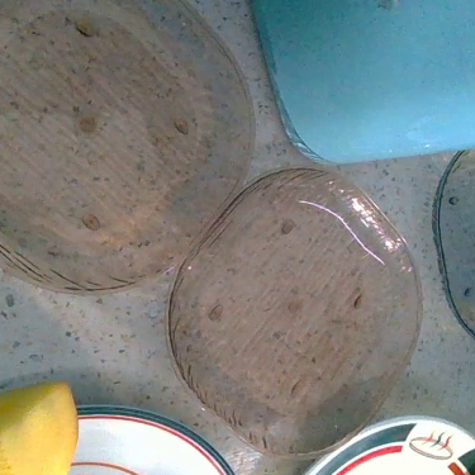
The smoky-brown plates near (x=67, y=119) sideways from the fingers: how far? 0.10 m to the left
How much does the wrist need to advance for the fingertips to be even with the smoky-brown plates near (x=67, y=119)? 0.16 m
